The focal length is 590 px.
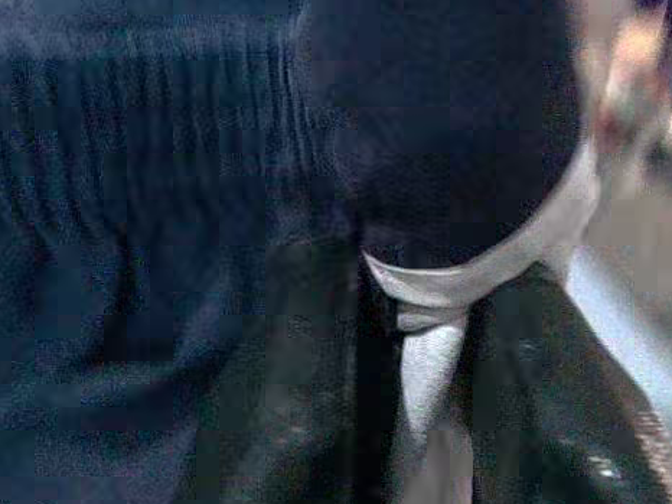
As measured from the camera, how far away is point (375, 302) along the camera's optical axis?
0.071 meters

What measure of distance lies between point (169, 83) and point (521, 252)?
0.192ft

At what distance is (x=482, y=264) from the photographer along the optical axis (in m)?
0.068

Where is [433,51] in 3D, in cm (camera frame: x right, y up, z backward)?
(1.0, 2.1, -6.1)

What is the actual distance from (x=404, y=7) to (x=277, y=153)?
0.038 m

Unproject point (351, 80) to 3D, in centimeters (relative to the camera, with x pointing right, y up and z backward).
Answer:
(0.2, 1.9, -6.5)

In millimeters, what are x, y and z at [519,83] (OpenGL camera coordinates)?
(20, 18, -60)

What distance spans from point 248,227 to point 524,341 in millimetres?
51

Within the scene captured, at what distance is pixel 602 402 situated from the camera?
0.191 ft

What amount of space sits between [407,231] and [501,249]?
11 millimetres

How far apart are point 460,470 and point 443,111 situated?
4.9cm

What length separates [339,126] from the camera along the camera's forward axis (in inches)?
2.71

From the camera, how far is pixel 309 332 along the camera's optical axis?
2.53 inches

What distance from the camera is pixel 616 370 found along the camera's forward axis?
0.061m

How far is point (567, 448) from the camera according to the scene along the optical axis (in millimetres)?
57

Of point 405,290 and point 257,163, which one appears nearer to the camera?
point 405,290

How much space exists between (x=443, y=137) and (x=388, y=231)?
1.4cm

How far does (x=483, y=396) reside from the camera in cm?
6.8

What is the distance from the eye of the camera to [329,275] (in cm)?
6.9

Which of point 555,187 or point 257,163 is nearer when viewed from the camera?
point 555,187
